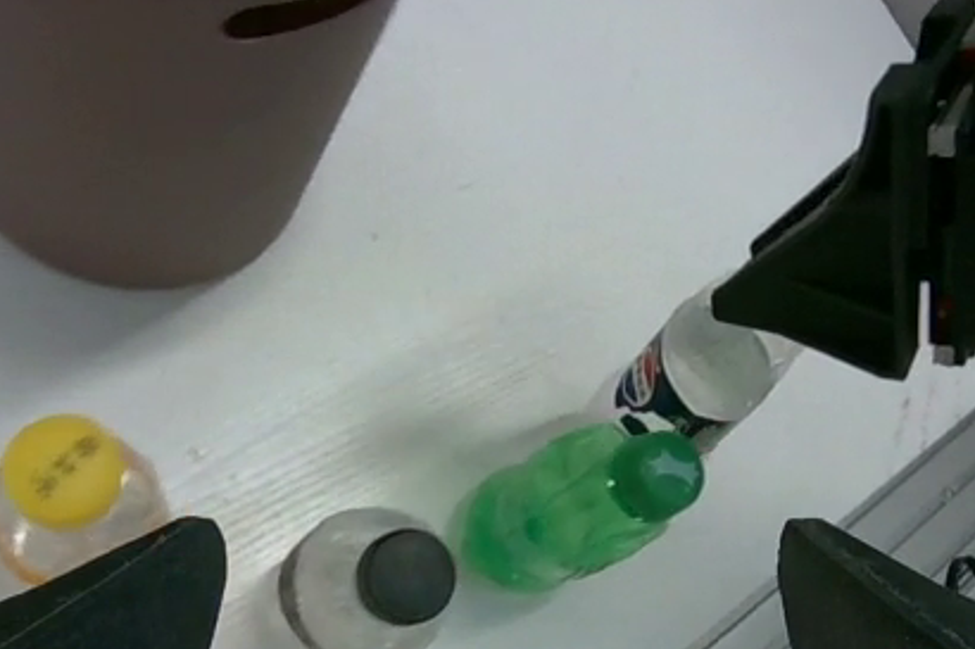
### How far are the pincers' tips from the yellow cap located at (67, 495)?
17 cm in a straight line.

